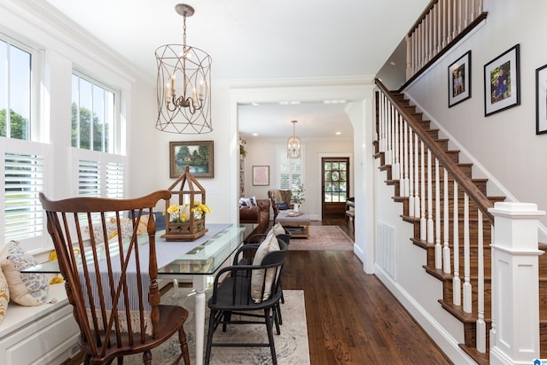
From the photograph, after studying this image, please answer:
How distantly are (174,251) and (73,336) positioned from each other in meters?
1.00

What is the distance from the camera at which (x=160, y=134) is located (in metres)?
3.77

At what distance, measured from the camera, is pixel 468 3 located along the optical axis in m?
2.94

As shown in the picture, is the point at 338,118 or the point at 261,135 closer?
the point at 338,118

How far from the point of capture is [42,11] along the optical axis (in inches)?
80.5

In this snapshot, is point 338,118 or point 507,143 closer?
point 507,143

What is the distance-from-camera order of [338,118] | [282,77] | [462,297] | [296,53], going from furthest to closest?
[338,118] → [282,77] → [296,53] → [462,297]

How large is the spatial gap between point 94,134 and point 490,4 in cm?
423

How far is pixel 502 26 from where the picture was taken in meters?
2.35

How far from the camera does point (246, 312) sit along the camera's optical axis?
7.83 ft

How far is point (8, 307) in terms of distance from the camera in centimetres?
168

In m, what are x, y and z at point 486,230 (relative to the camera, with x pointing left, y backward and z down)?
(-1.83, -2.21, 0.42)

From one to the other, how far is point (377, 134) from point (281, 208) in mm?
4764

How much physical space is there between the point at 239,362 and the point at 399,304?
67.3 inches

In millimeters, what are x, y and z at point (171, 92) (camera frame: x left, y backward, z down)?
(742, -1890, -656)

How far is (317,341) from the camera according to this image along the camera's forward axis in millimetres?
2019

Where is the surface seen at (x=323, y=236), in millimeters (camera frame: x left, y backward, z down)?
(-1093, -5681, 1195)

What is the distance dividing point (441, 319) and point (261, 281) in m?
1.42

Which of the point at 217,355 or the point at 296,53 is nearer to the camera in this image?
the point at 217,355

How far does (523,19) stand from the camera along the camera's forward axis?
212cm

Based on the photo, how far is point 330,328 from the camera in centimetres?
219

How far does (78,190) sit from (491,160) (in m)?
4.02

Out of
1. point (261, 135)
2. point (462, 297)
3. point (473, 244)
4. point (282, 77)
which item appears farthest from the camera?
point (261, 135)
